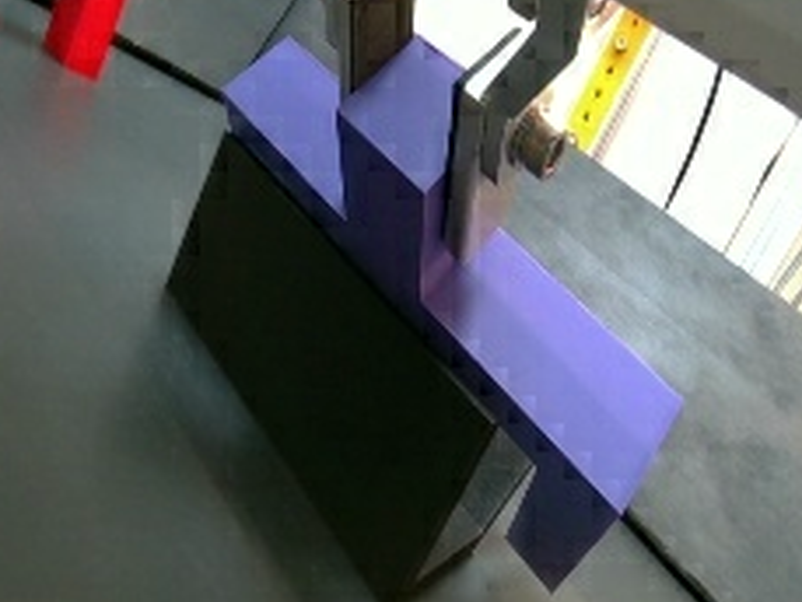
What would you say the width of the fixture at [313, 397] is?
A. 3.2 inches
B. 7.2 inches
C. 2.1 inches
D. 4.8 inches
C

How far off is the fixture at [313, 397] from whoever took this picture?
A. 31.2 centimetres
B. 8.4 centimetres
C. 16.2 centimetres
C

